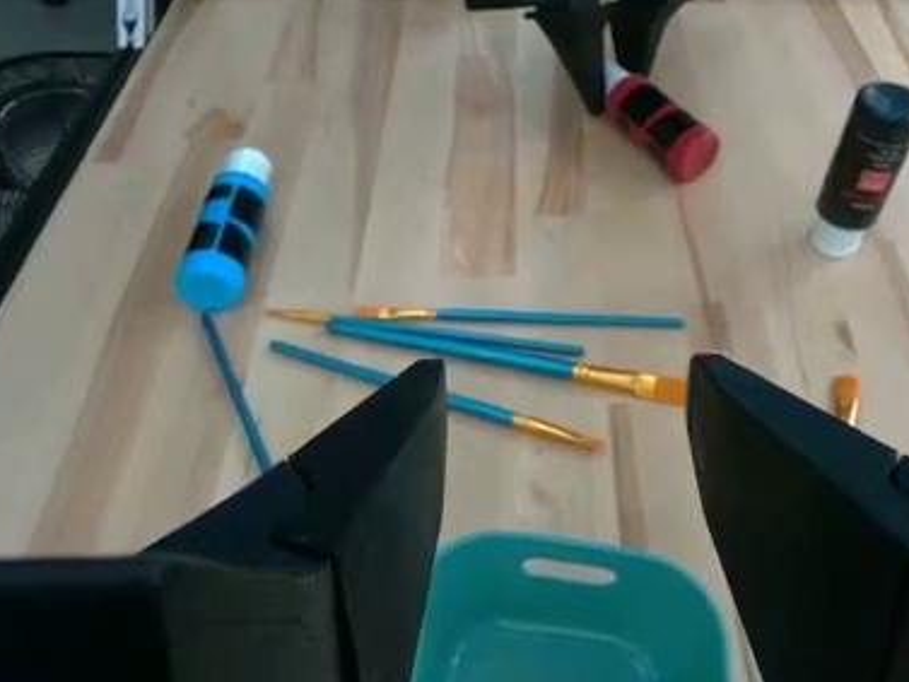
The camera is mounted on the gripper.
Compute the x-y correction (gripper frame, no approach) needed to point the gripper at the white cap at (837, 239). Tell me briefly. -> Move 0.171 m right and 0.084 m down.
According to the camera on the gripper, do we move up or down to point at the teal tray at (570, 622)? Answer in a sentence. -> In the camera picture, the vertical way to aim at the teal tray is down.
